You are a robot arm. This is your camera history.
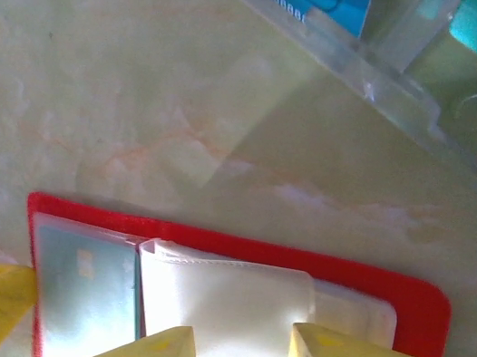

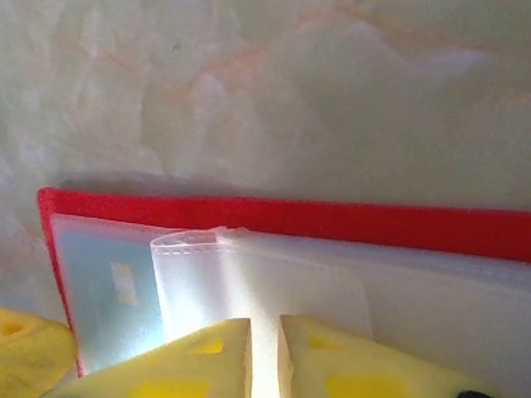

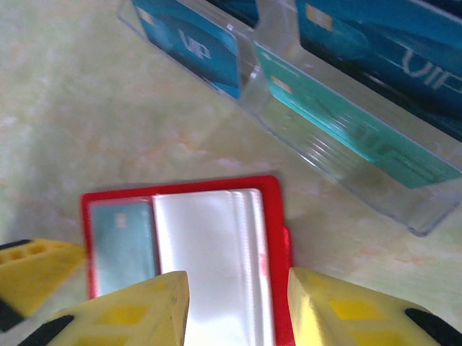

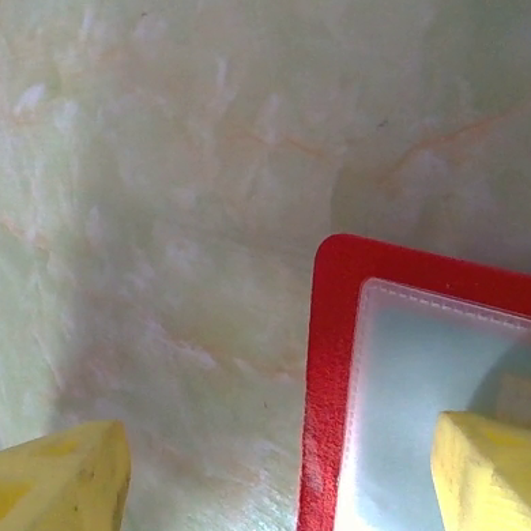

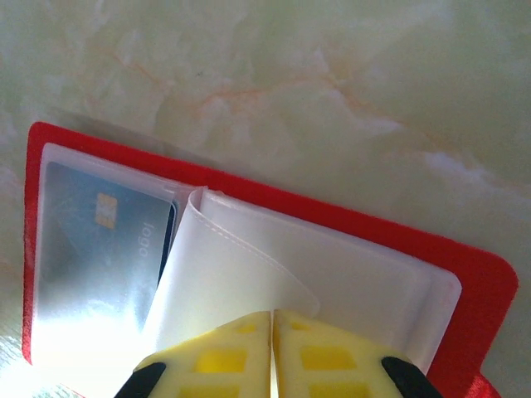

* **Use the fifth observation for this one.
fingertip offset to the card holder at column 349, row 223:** right by 2cm, up by 3cm, forward by 1cm
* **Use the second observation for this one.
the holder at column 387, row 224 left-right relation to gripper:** right
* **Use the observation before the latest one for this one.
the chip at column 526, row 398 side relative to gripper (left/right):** right
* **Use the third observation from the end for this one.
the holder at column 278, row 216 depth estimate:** 16cm
